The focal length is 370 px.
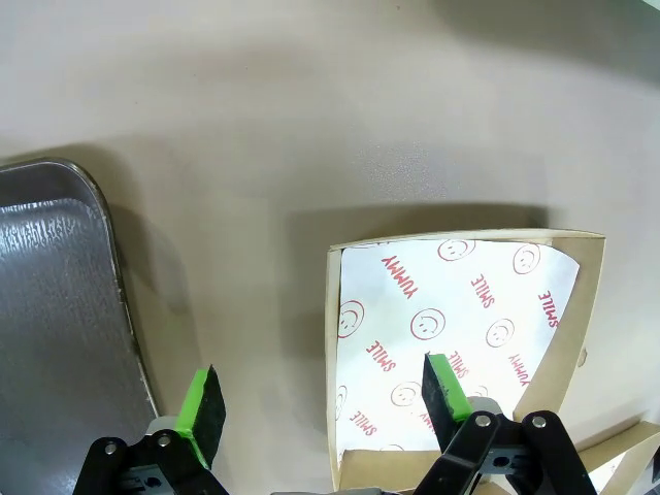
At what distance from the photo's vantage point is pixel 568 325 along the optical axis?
0.175 metres

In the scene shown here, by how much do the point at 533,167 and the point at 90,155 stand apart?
0.207 metres

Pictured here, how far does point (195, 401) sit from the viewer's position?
10.6cm

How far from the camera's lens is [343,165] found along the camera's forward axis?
0.152 metres

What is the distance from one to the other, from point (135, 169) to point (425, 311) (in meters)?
0.149

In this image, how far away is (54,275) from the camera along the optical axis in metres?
0.149

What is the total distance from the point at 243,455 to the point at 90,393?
9.7 centimetres

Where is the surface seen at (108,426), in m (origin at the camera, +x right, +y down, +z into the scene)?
(-0.130, 0.102, 0.176)

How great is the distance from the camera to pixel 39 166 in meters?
0.114

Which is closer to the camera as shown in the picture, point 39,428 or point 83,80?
point 83,80

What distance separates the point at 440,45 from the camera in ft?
0.459

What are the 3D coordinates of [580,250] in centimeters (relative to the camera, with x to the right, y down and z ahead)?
(12.8, -0.1, 16.1)

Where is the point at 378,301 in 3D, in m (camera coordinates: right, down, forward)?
(0.023, 0.023, 0.172)

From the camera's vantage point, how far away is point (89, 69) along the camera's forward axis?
12.7 centimetres

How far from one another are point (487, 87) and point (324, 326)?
13.4cm

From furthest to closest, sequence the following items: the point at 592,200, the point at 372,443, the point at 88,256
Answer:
the point at 372,443 → the point at 592,200 → the point at 88,256

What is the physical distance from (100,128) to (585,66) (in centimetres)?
24.0

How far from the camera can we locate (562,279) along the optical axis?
0.573 feet

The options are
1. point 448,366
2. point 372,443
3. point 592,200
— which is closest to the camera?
point 448,366

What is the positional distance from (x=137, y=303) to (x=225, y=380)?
58 mm

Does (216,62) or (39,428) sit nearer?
(216,62)

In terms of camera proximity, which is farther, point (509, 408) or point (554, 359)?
point (509, 408)

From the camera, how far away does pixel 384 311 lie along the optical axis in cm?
17.4
